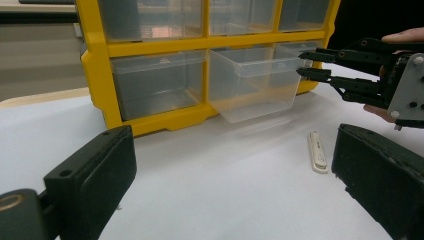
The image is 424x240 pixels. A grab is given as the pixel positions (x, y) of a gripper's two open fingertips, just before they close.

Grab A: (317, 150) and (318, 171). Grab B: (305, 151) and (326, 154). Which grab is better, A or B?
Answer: B

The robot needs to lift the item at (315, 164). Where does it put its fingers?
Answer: [[301, 148], [329, 153]]

